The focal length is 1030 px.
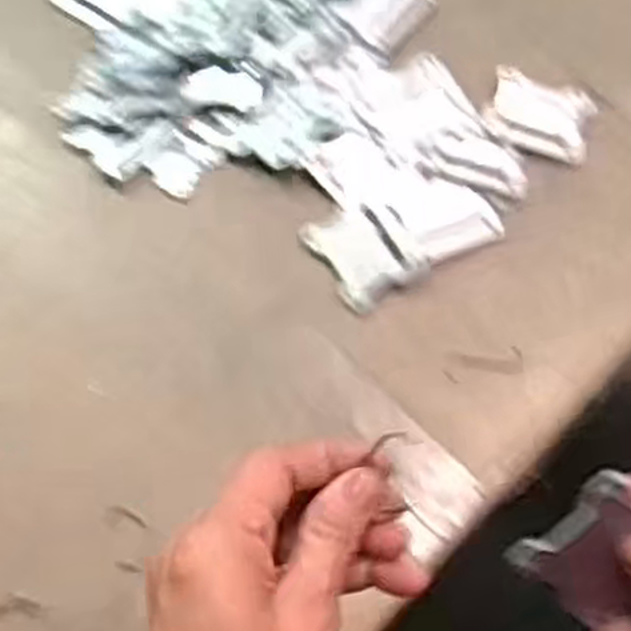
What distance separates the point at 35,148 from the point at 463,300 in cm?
24.7

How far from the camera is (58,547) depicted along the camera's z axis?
47.4 centimetres

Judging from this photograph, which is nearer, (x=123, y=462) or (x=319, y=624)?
(x=319, y=624)

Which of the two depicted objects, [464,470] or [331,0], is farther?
[331,0]

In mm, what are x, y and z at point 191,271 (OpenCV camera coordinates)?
(-62, -22, 526)

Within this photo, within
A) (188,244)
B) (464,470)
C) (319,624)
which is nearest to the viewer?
(319,624)

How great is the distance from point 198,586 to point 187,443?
0.638ft

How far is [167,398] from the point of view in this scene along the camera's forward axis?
1.633 feet

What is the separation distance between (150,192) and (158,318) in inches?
2.90

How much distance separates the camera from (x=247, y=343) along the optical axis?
504 millimetres

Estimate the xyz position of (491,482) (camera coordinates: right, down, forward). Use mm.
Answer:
(81, 76, 466)

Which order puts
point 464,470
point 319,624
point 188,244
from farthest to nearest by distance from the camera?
1. point 188,244
2. point 464,470
3. point 319,624

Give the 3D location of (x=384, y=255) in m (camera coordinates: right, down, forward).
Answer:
(0.034, -0.030, 0.505)

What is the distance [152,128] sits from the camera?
0.558 meters

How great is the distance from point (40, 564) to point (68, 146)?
0.732 feet

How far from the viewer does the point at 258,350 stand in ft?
1.647

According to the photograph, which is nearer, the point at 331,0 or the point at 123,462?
the point at 123,462

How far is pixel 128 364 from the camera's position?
19.96 inches

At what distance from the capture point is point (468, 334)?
1.622ft

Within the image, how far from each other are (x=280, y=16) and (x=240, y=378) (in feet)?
0.696

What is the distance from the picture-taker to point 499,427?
0.471m

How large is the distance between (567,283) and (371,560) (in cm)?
21.3

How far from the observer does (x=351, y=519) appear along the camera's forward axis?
327mm
